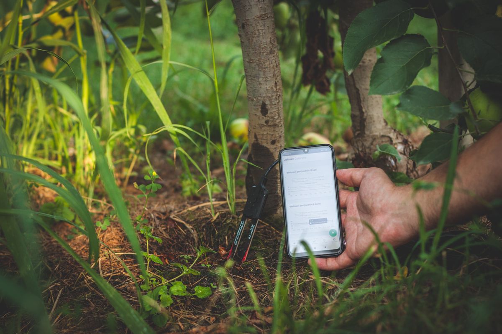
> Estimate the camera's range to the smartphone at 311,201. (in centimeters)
approximately 66.7 centimeters
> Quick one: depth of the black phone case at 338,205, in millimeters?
approximately 663 millimeters
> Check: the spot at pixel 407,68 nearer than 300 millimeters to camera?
no
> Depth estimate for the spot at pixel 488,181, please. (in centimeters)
approximately 51.5 centimeters
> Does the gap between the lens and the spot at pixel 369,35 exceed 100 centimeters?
no
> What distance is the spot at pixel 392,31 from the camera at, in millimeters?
approximately 581 millimeters
